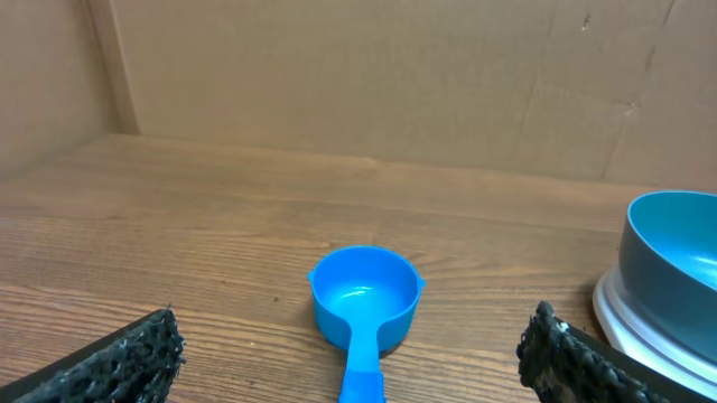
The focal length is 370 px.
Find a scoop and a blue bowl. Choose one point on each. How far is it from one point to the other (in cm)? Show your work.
Scoop: at (366, 283), depth ≈ 33.7 cm
Blue bowl: at (668, 245), depth ≈ 33.2 cm
Gap across the image ≈ 28.0 cm
Depth gap = 33.7 − 33.2 = 0.5 cm
Straight-line distance = √(gap across the image² + depth gap²) = √(28.0² + 0.5²) = 28.0 cm
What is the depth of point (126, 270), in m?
0.36
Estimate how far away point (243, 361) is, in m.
0.28
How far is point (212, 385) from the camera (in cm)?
25.7
